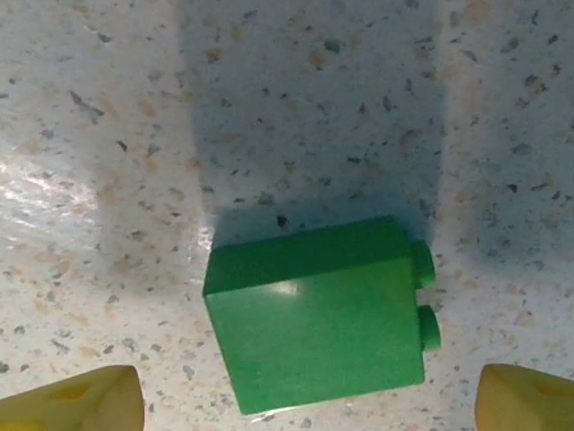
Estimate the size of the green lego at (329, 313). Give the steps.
True size ≈ 3.7 cm
Endpoints: (217, 334), (415, 298)
Apparent size = sqrt((415 - 217)^2 + (334 - 298)^2) = 201 px
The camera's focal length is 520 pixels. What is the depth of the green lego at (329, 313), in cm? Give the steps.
Distance from the camera = focal length * true size / apparent size = 520 * 3.7 / 201 = 9.6 cm
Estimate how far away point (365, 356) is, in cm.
10.0
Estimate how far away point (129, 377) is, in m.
0.087
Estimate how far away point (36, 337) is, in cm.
11.3
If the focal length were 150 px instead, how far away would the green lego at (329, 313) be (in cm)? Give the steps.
Distance from the camera = focal length * true size / apparent size = 150 * 3.7 / 201 = 2.8 cm
